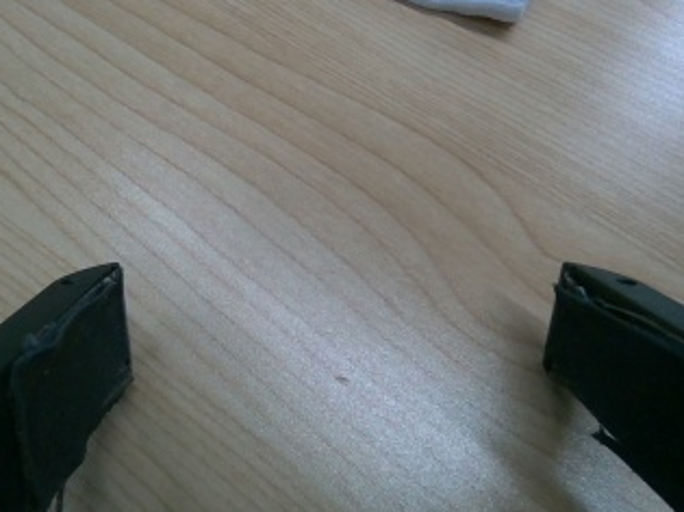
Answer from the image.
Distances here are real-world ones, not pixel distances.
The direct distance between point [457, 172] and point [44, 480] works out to 11.1 centimetres.
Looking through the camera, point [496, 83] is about 14.4 centimetres away.
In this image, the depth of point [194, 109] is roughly 13.1 centimetres.
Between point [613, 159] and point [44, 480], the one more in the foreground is point [44, 480].
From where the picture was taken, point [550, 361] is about 10.4 centimetres away.
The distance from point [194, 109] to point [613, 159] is 11.5 centimetres.
